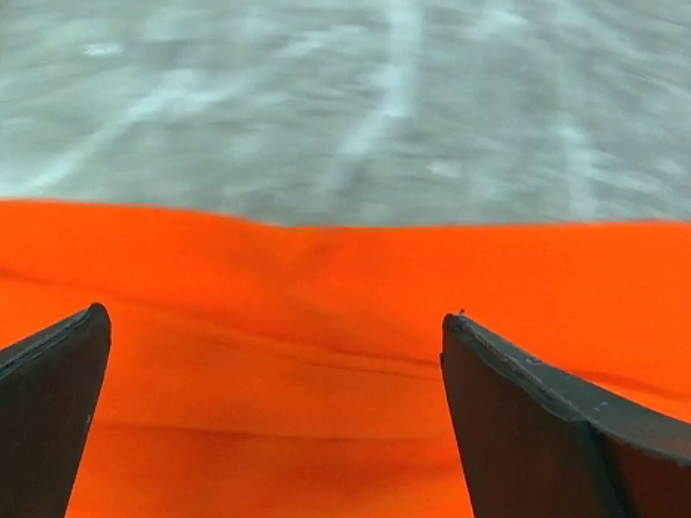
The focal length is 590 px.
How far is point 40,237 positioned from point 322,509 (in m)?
0.178

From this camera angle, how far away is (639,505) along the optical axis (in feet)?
0.218

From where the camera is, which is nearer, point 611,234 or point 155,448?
point 155,448

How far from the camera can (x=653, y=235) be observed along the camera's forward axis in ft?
1.202

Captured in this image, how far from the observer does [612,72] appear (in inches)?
14.28

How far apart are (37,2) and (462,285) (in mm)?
241

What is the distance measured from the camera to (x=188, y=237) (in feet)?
0.857

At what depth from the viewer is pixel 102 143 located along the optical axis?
0.250 m

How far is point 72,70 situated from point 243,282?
12.1cm

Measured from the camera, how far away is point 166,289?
0.838ft

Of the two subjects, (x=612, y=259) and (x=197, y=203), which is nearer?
(x=197, y=203)

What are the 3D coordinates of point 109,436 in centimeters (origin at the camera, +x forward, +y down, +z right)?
(24.1, 7.6, -10.1)

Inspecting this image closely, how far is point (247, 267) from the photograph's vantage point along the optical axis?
0.269 m

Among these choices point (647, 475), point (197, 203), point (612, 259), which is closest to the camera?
point (647, 475)

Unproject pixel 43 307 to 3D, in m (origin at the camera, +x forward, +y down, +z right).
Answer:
(0.237, 0.021, -0.128)

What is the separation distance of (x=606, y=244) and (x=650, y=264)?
3.3 cm

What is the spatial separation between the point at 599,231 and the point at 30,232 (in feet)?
0.996

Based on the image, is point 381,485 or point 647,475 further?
point 381,485

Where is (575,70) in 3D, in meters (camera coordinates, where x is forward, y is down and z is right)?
(0.352, -0.111, 0.134)

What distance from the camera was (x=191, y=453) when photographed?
251 millimetres

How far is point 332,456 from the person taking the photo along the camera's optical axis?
0.273m

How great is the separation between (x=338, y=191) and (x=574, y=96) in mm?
161

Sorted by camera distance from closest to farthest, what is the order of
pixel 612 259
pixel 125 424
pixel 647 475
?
1. pixel 647 475
2. pixel 125 424
3. pixel 612 259
